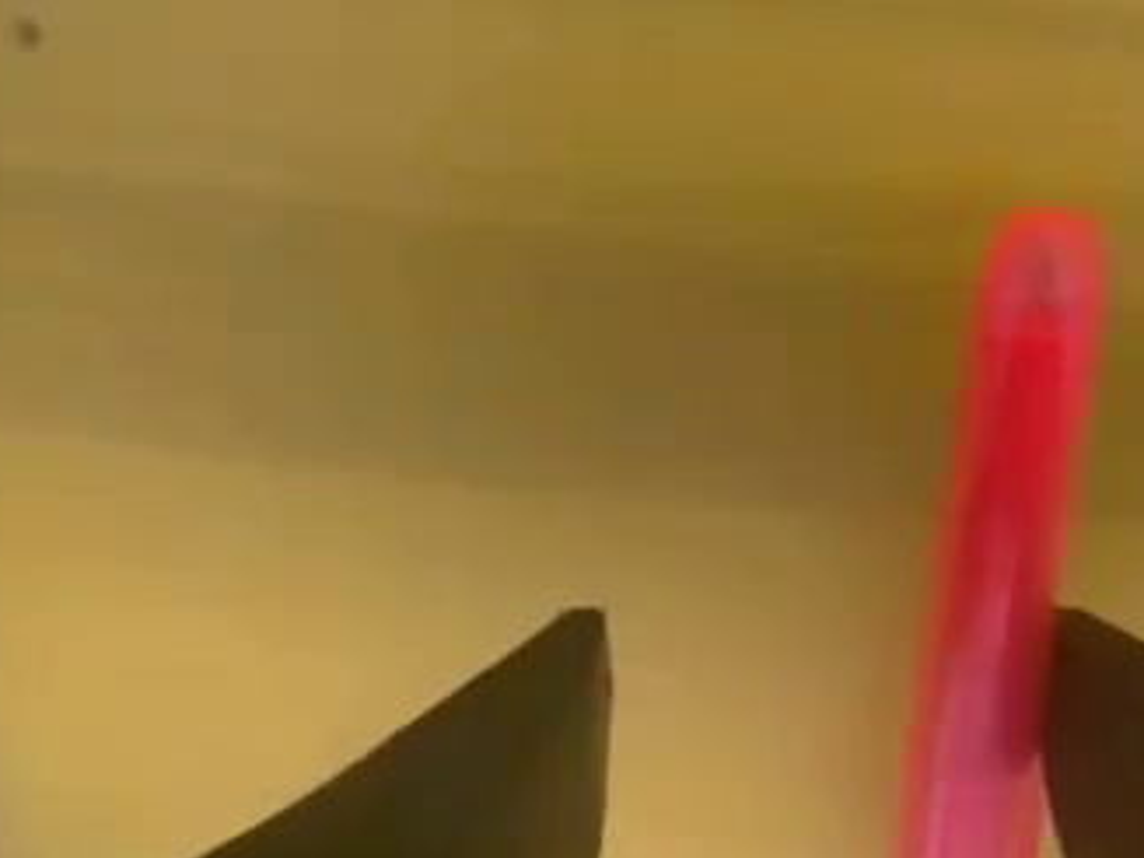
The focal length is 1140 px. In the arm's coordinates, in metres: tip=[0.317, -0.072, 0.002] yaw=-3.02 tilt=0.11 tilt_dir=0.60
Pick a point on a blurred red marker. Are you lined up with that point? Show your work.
Blurred red marker: pixel (984, 635)
Where the gripper would land: (830, 589)
Offset right in the image: about 0.016 m
Offset up in the image: about -0.001 m
Image right, in the arm's axes = (cos(yaw), sin(yaw)) = (cos(-3.02), sin(-3.02)) = (-0.993, -0.121)
Image up, in the arm's axes = (-sin(yaw), cos(yaw)) = (0.121, -0.993)
Move = offset right * image right + offset up * image up = 0.016 * (-0.993, -0.121) + (-0.001) * (0.121, -0.993) = (-0.016, -0.001) m
New position = tip + move = (0.317, -0.072) + (-0.016, -0.001) = (0.301, -0.073) m
Length of the move = sqrt((-0.016)^2 + (-0.001)^2) = 0.016 m
Lined up (within 0.02 m)? 0.016 < 0.02, so yes
